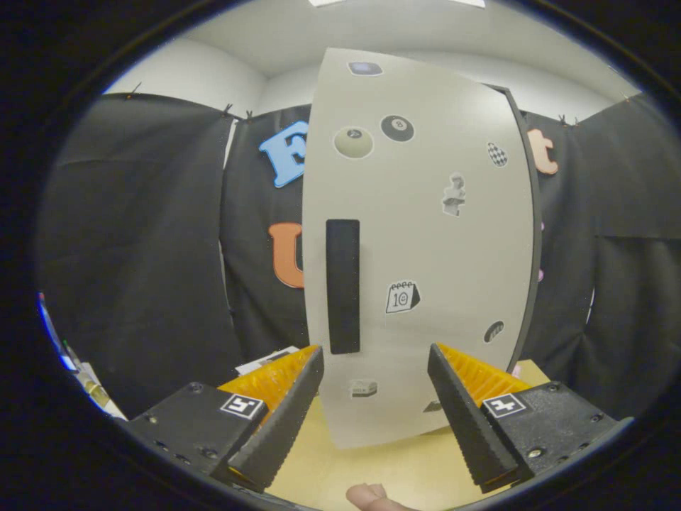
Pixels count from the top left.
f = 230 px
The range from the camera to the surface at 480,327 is 10.5 in.
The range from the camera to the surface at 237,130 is 37.9 in.
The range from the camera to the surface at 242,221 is 38.7 in.
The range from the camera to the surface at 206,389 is 3.0 in.
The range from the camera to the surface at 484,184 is 9.6 in.
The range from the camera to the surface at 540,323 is 28.3 in.
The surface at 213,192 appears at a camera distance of 37.2 in.
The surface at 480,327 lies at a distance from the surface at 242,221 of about 39.5 in.
